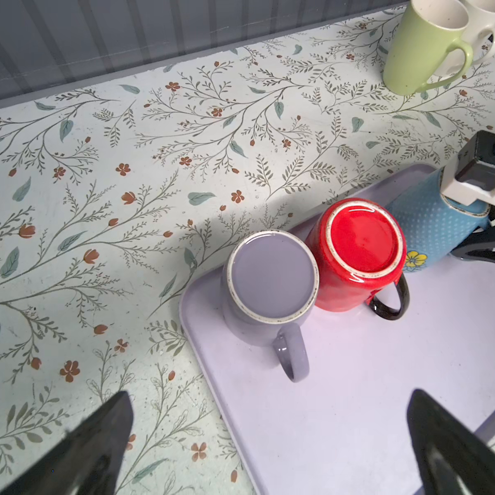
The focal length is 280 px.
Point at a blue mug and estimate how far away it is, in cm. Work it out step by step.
Pixel: (438, 222)
Edges: (411, 186), (453, 248)
Size in the image = sqrt((453 - 411)^2 + (248 - 186)^2) = 75 px
Real size: about 7.1 cm
Depth = focal length * real size / size in the image = 280 * 7.1 / 75 = 26.5 cm
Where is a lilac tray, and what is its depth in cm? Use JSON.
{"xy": [479, 341], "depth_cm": 30.9}
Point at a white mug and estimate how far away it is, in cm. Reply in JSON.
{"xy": [482, 19], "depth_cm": 39.1}
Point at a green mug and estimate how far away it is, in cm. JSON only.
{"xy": [407, 69], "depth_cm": 41.3}
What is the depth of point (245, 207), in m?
0.341
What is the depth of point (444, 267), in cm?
33.9
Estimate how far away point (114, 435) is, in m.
0.084
